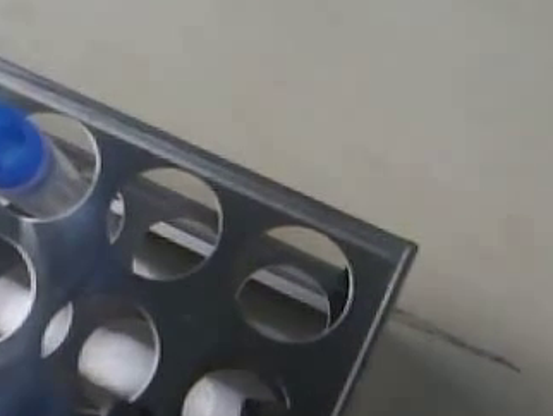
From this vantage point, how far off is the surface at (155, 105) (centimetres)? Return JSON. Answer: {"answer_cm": 25.4}
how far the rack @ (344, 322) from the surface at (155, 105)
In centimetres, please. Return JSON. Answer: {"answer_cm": 12.7}
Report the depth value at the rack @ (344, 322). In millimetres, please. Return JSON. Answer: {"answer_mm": 149}
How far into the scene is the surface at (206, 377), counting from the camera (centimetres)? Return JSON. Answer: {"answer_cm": 15.0}
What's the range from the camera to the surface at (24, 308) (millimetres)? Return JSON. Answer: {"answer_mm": 152}
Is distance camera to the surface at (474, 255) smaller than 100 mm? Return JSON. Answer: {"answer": false}
